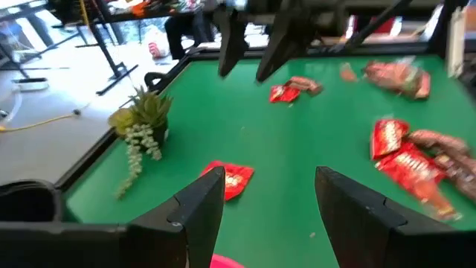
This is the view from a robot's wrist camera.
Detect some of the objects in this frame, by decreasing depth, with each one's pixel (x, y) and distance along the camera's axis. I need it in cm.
1. red snack packet: [278, 93]; 57.0 cm
2. green potted succulent: [143, 125]; 44.0 cm
3. red snack packet: [237, 178]; 39.9 cm
4. red snack packet: [387, 135]; 38.6 cm
5. red snack packet: [417, 173]; 34.1 cm
6. brown snack packet: [462, 178]; 32.5 cm
7. black container: [33, 200]; 28.6 cm

